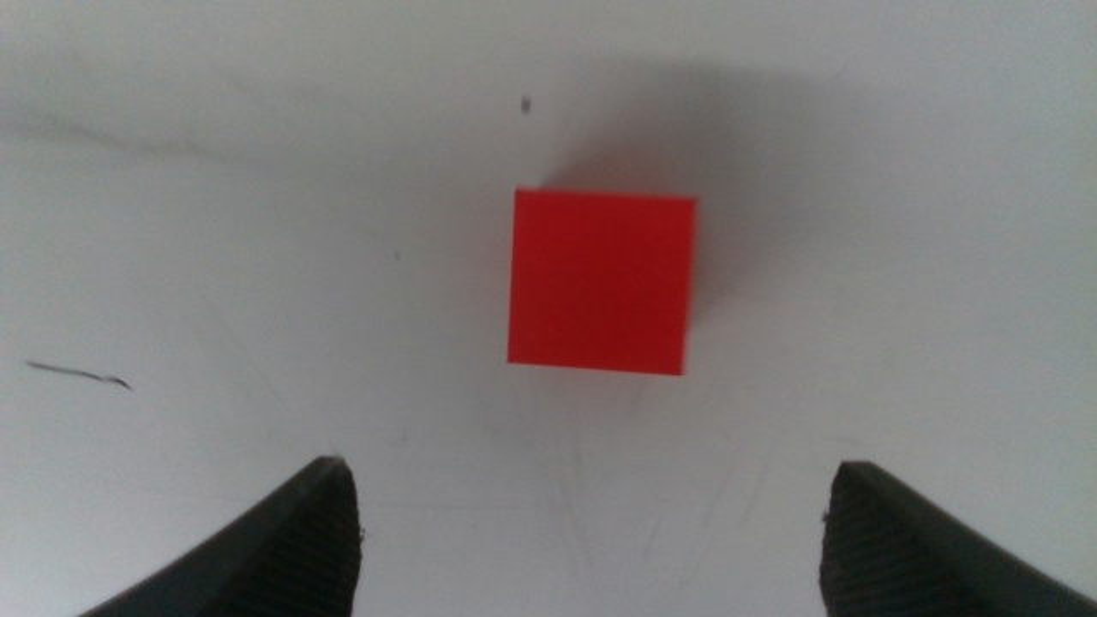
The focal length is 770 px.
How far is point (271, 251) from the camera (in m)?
0.267
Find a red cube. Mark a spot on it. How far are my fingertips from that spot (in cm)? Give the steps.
Where the fingertips would meet: pixel (591, 513), depth: about 11.9 cm
Red cube: pixel (604, 245), depth: about 21.1 cm
Ahead = object depth - fingertip depth = 21.1 - 11.9 = 9.2 cm
Right of the fingertips: about 0.9 cm
Down from the fingertips: about -4.8 cm
Distance = sqrt(ahead^2 + right^2 + down^2) = sqrt(9.2^2 + 0.9^2 + (-4.8)^2) = 10.4 cm
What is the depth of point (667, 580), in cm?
27.4
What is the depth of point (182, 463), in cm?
28.0
